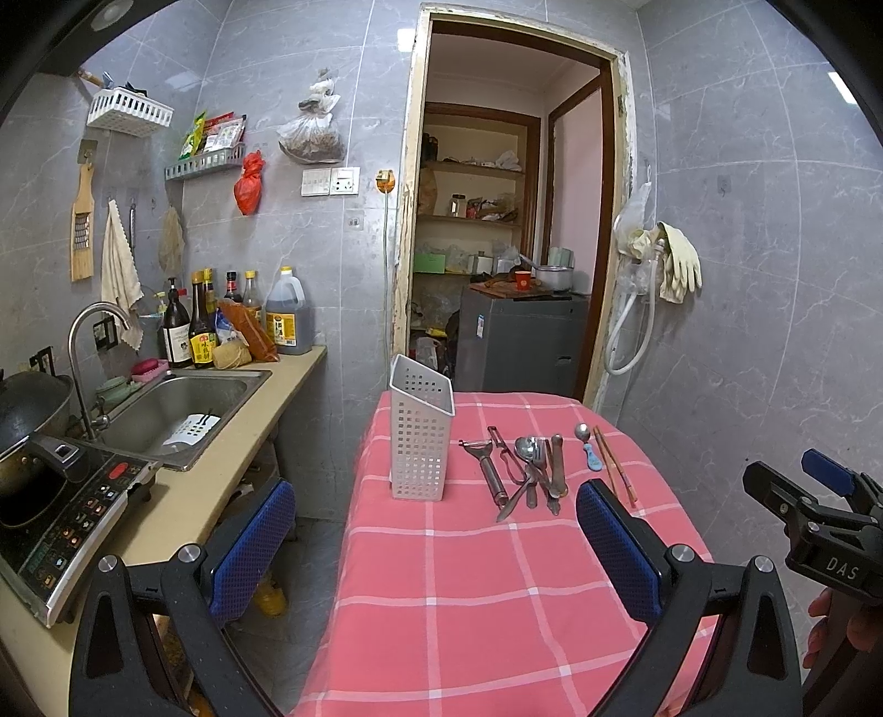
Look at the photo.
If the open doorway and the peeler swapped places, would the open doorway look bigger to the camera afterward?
yes
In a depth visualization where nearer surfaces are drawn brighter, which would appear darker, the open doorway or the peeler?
the open doorway
